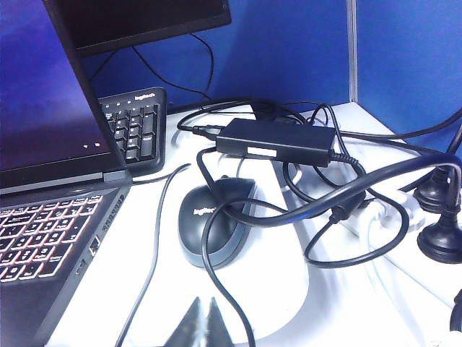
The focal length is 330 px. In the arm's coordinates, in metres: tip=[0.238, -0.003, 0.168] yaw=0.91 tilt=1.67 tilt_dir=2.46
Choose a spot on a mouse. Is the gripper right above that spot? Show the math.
Mouse: at (195, 227)
Spot straight below the gripper: below the image
Offset right in the image: about -0.041 m
Offset up in the image: about 0.141 m
Image right, in the arm's axes = (cos(yaw), sin(yaw)) = (cos(0.91), sin(0.91)) = (0.614, 0.790)
Image up, in the arm's axes = (-sin(yaw), cos(yaw)) = (-0.790, 0.614)
Move = offset right * image right + offset up * image up = -0.041 * (0.614, 0.790) + 0.141 * (-0.790, 0.614) = (-0.137, 0.054) m
Target = tip + move = (0.238, -0.003) + (-0.137, 0.054) = (0.101, 0.051) m
Length of the move = sqrt((-0.137)^2 + 0.054^2) = 0.147 m
Lined up (within 0.02 m)? 0.147 >= 0.02, so no
